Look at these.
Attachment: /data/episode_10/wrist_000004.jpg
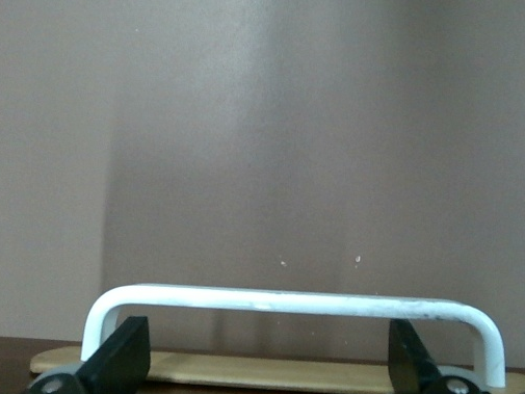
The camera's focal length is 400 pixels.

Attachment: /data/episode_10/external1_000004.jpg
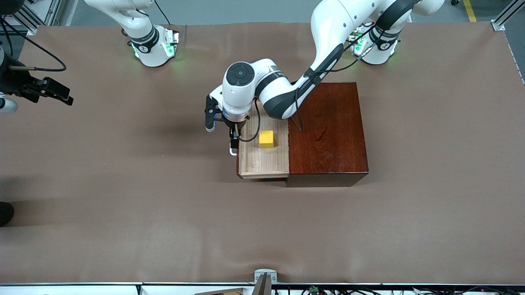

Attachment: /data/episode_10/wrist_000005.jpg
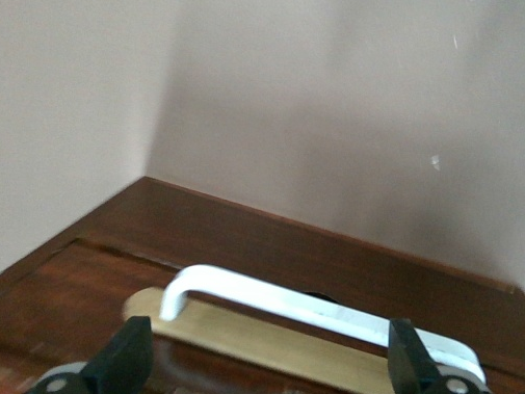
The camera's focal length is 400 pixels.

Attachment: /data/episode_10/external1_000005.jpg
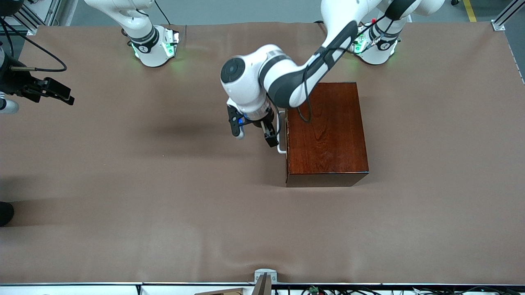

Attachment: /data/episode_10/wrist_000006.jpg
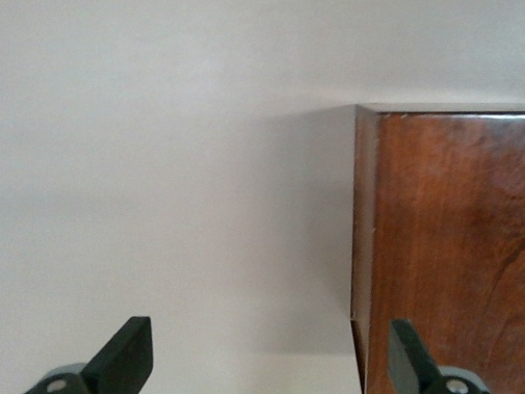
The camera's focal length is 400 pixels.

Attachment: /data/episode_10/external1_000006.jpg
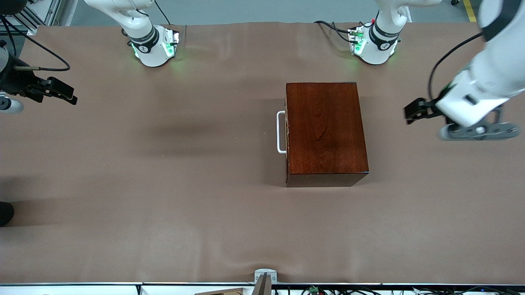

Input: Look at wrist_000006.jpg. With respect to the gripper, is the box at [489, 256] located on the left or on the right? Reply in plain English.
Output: With respect to the fingers, the box at [489, 256] is located on the right.
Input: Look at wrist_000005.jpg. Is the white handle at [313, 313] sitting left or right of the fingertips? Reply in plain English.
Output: Relative to my fingers, the white handle at [313, 313] is on my right.
